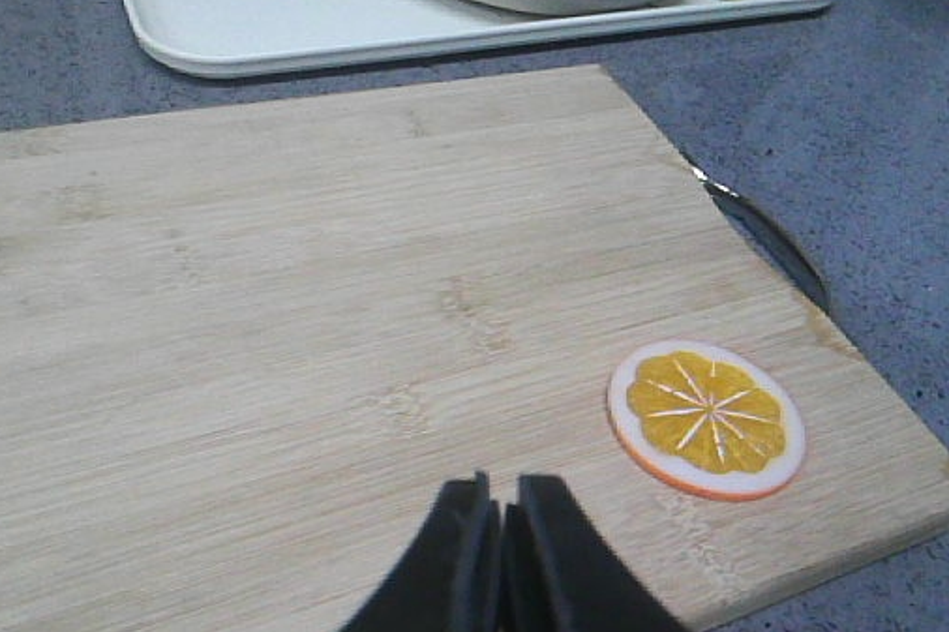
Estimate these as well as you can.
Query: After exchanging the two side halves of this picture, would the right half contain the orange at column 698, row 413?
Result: no
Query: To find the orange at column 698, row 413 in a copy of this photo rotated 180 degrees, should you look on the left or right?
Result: left
